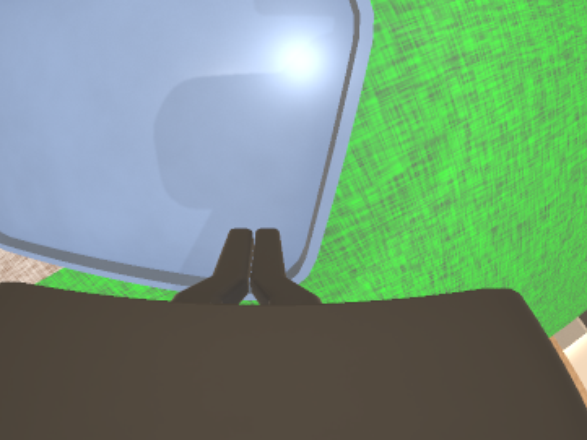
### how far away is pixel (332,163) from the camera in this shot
Roughly 0.134m.

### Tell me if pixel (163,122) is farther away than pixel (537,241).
No.

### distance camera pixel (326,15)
Close to 0.107m.

